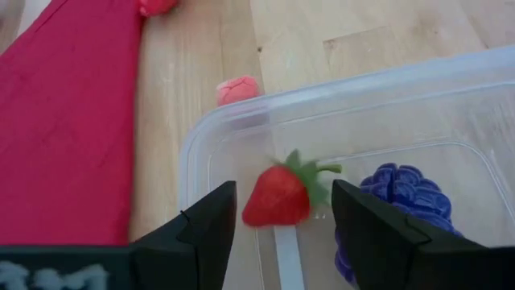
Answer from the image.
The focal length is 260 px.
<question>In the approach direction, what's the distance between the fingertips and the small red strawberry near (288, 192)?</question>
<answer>About 1.7 centimeters</answer>
